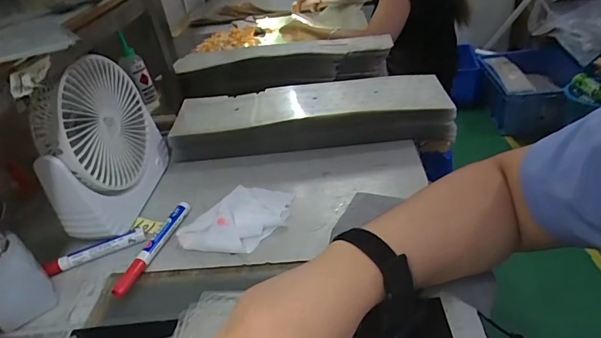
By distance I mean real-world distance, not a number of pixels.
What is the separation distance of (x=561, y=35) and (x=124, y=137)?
8.878ft

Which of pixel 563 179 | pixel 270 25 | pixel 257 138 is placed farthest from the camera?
pixel 270 25

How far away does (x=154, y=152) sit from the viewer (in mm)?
594

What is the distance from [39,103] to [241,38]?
3.068 feet

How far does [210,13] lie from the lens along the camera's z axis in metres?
1.582

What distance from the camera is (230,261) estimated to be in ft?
1.469

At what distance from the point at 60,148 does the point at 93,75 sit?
0.102 m

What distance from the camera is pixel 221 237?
463 mm

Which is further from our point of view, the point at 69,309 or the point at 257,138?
the point at 257,138

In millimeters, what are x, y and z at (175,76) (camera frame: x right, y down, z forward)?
(-233, -172, 734)

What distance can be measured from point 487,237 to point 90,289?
0.424m

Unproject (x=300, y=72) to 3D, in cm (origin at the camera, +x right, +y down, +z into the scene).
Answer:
(0.0, -18.1, 73.9)

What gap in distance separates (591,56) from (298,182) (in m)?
2.321

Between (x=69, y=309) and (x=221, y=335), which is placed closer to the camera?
(x=221, y=335)

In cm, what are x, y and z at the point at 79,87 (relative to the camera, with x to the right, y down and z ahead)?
(-25.2, -9.3, 45.0)

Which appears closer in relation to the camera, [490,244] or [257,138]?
[490,244]

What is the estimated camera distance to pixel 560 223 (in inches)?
12.92

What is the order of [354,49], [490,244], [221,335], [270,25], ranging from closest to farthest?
[221,335], [490,244], [354,49], [270,25]

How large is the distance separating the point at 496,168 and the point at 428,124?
0.663 ft

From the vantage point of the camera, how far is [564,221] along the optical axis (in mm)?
324

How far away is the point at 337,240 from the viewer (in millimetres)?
323

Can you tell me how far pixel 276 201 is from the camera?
51.6 cm

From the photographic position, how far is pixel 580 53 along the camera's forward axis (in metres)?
2.166
